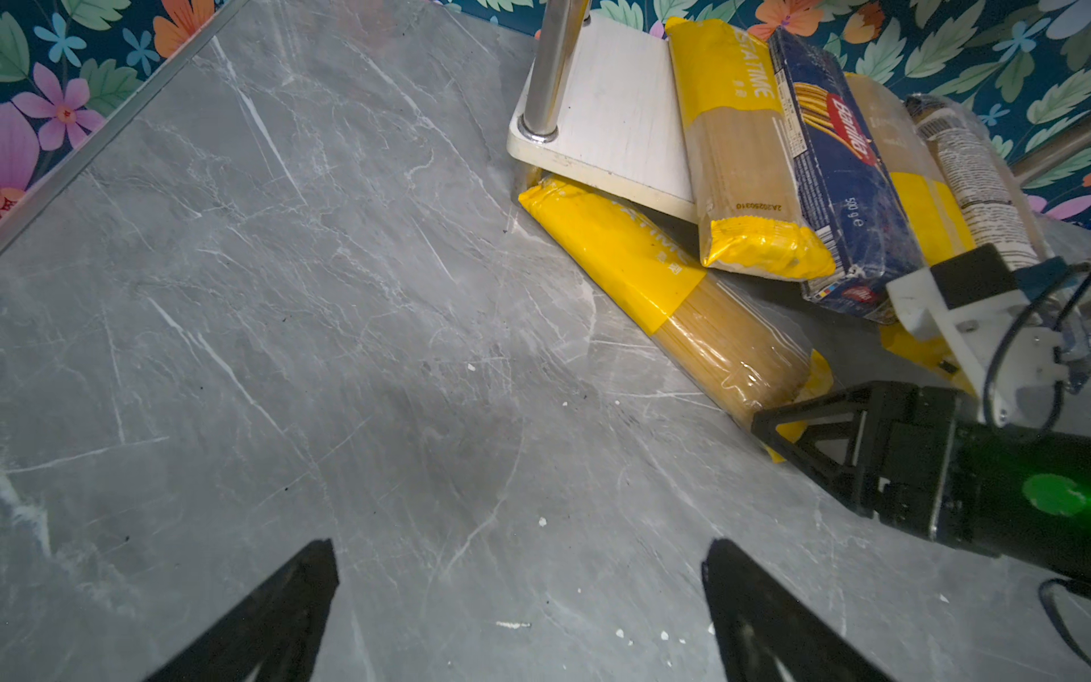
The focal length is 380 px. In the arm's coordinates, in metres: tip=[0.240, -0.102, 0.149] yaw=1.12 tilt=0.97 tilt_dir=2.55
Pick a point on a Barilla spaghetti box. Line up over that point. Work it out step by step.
Barilla spaghetti box: pixel (854, 214)
Where the gripper would land: (469, 565)
Gap right in the image ≈ 0.226 m
Gap up in the image ≈ 0.184 m
Image right, in the arm's axes = (cos(yaw), sin(yaw)) = (cos(1.12), sin(1.12)) = (0.436, 0.900)
Image up, in the arm's axes = (-sin(yaw), cos(yaw)) = (-0.900, 0.436)
Move = gap right * image right + gap up * image up = 0.226 * (0.436, 0.900) + 0.184 * (-0.900, 0.436) = (-0.067, 0.284) m
Target = tip + move = (0.240, -0.102) + (-0.067, 0.284) = (0.173, 0.182) m
Length of the move = sqrt((-0.067)^2 + 0.284^2) = 0.292 m
Lined up before moving (within 0.02 m)? 0.292 >= 0.02, so no
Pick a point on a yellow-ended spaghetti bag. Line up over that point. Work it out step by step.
Yellow-ended spaghetti bag: pixel (740, 358)
Where the gripper would land: (469, 565)
Gap right in the image ≈ 0.183 m
Gap up in the image ≈ 0.120 m
Image right, in the arm's axes = (cos(yaw), sin(yaw)) = (cos(1.12), sin(1.12)) = (0.436, 0.900)
Image up, in the arm's axes = (-sin(yaw), cos(yaw)) = (-0.900, 0.436)
Move = gap right * image right + gap up * image up = 0.183 * (0.436, 0.900) + 0.120 * (-0.900, 0.436) = (-0.028, 0.217) m
Target = tip + move = (0.240, -0.102) + (-0.028, 0.217) = (0.212, 0.115) m
Length of the move = sqrt((-0.028)^2 + 0.217^2) = 0.219 m
Lined up before moving (within 0.02 m)? 0.219 >= 0.02, so no
